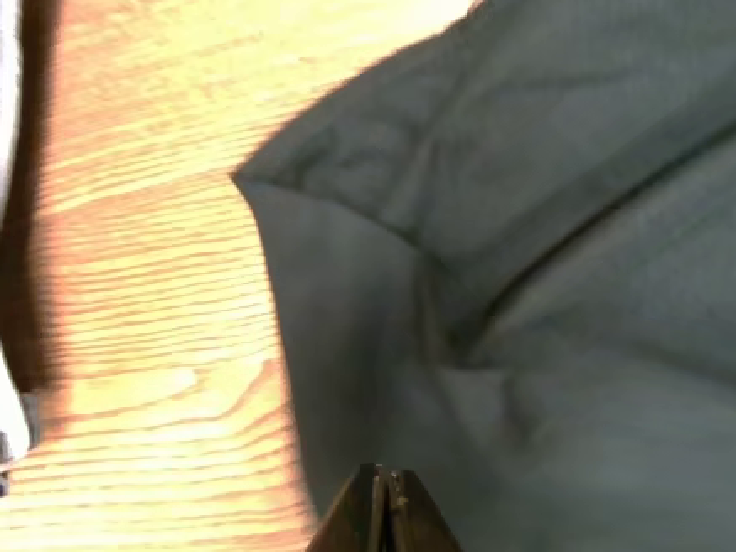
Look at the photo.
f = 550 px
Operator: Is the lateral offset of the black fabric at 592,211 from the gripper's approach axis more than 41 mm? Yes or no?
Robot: yes
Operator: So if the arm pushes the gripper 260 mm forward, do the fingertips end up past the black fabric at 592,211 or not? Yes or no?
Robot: yes
